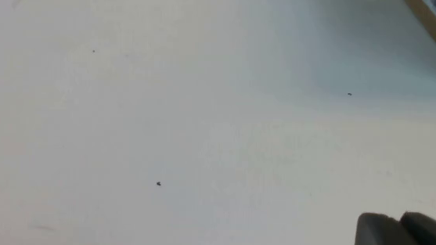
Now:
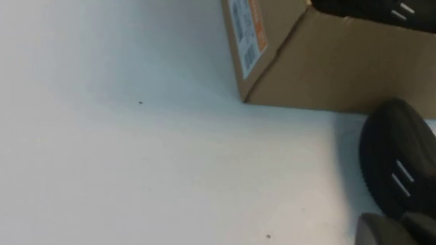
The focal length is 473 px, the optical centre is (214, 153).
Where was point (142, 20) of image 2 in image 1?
[330, 29]
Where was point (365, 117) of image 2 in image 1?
out of view
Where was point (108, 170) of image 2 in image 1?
[329, 155]
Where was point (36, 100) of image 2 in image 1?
[238, 97]
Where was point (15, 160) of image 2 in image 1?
[225, 148]
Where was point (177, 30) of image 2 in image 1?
[370, 34]
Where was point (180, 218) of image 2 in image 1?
[435, 205]
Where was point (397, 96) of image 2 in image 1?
out of view
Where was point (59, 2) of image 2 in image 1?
[245, 23]
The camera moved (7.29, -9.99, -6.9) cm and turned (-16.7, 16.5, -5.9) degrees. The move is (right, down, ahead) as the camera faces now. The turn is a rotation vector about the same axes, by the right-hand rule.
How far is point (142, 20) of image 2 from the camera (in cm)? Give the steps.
Match in image 1: (330, 29)
Lens distortion: small
With the camera's turn undone = (330, 29) rotated by (16.7, -16.5, 5.9) degrees = (217, -121)
Parallax in y = -121 − 20 = -141 px
Pixels from centre = -121 − 153 = -274 px
Depth = (focal length × move down − pixels from centre × move ahead) / parallax = (473 × (-9.99) − (-274) × (-6.9)) / (-141) = (-4725.27 − 1890.6) / (-141) = -6615.87 / (-141) = 46.9 cm
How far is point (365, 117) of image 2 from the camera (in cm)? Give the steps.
Match in image 1: out of view, so can't triangulate
Estimated depth ≈ 51.8 cm
